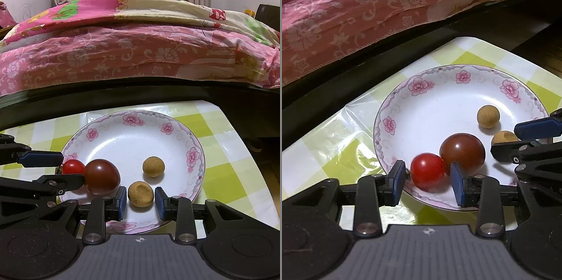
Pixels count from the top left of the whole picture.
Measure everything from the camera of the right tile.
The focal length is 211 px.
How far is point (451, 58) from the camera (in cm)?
32.0
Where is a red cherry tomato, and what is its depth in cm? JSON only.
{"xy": [427, 169], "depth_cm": 15.1}
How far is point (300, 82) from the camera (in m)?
0.23
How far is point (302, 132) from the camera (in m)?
0.24
